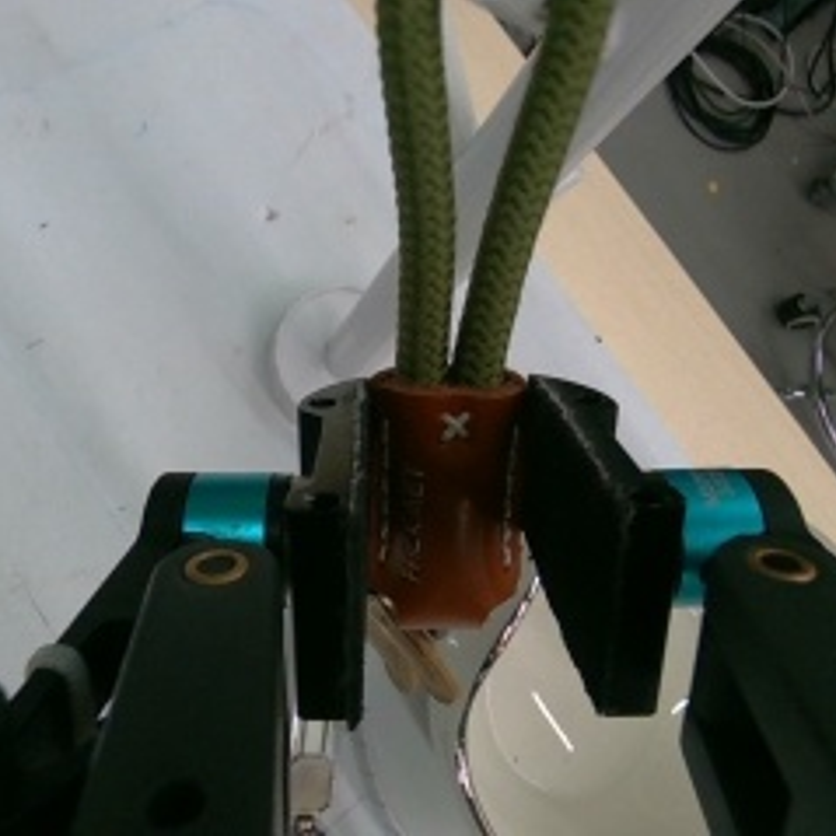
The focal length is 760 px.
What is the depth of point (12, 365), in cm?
25.8
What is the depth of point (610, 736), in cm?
26.7
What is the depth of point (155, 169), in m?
0.292
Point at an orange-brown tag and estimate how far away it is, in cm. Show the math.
Pixel: (438, 459)
Edge pixels: (445, 390), (445, 627)
Span in the image = 627 - 390 = 237 px
Physical span: about 3.1 cm
Depth = focal length * physical span / span in the image = 760 * 3.1 / 237 = 9.9 cm
